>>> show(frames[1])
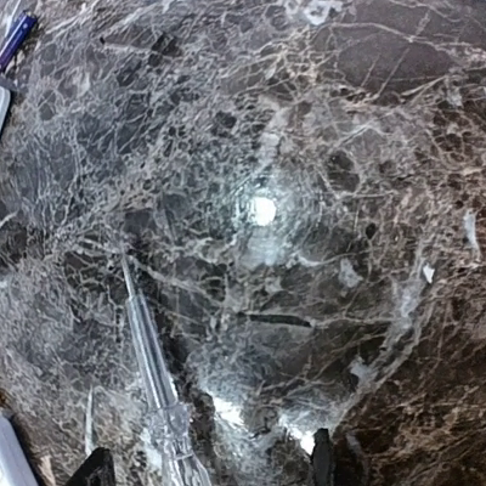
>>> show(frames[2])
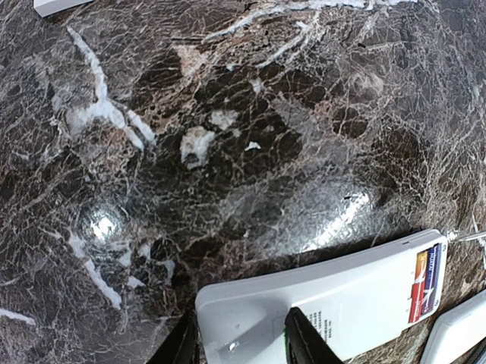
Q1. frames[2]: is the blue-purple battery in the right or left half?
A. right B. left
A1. A

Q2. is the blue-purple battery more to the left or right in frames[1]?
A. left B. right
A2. A

